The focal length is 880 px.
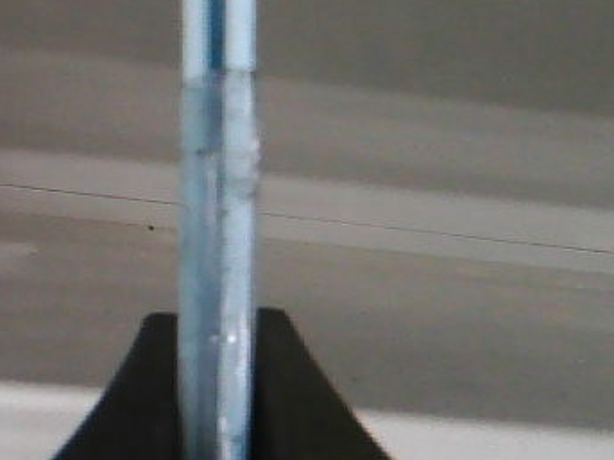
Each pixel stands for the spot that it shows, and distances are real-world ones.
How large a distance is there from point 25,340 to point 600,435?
1.074ft

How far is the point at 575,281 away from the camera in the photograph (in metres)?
0.72

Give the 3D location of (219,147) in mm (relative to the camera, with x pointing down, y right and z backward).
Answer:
(-9, -10, -97)

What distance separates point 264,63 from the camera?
0.55m

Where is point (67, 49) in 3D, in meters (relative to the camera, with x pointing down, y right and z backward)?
(-0.112, -0.148, -0.528)

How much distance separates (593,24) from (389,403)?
279 millimetres

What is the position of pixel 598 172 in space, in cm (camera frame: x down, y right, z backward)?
(-4.1, 20.1, -63.4)

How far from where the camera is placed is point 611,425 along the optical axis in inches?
21.29

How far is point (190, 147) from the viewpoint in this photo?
99 millimetres

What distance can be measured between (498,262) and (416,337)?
0.415 ft

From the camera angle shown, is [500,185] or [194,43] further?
[500,185]

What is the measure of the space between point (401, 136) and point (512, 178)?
0.287 feet

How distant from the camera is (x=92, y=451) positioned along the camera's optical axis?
84 millimetres

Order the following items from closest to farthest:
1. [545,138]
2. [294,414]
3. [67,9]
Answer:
[294,414] → [67,9] → [545,138]

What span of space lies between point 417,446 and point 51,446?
0.19m

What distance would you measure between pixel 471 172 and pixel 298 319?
0.16m

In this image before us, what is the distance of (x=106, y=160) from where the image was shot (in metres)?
0.56

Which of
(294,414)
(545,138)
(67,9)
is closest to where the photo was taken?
(294,414)

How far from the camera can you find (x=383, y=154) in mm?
596

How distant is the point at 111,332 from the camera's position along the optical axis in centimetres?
52.3

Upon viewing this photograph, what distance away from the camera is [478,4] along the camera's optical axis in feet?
1.84

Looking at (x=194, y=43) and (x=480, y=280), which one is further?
(x=480, y=280)

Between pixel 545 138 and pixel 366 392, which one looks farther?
pixel 545 138
